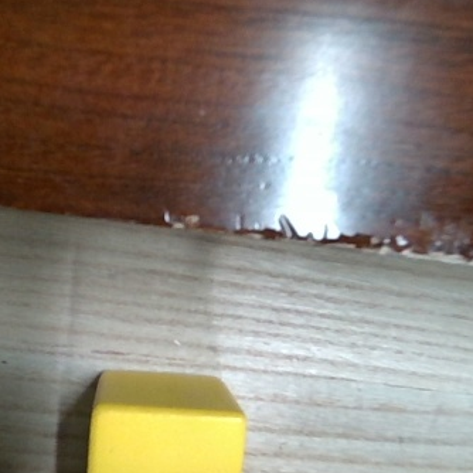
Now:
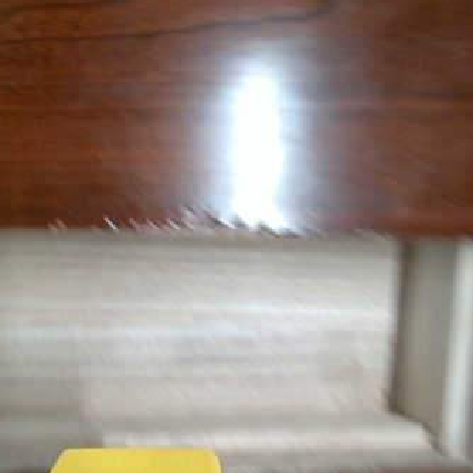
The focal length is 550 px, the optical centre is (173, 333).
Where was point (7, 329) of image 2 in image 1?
[57, 358]
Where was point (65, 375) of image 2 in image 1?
hidden
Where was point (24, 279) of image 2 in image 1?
[89, 288]
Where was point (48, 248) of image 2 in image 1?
[130, 245]
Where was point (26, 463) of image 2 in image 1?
out of view
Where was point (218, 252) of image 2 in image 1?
[378, 277]
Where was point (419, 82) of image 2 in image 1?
out of view
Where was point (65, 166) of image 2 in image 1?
[215, 112]
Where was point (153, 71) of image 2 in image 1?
out of view
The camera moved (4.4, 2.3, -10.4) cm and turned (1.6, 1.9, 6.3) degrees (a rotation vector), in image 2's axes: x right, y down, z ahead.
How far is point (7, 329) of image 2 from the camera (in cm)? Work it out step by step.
Match in image 1: (57, 358)
Lens distortion: small
Corrected for the turn = (57, 358) rotated by (-1.6, -1.9, -6.3) degrees = (42, 387)
Shift in y = 387 - 329 = 58 px
Pixels from centre = 387 - 333 = 54 px
Depth = (focal length × move down - pixels from centre × move ahead) / shift = (550 × 2.3 - 54 × (-10.4)) / 58 = (1265 - (-561.6)) / 58 = 1826.6 / 58 = 31.5 cm
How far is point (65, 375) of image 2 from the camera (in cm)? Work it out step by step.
Match in image 1: hidden, so can't triangulate
Estimated depth ≈ 32.1 cm
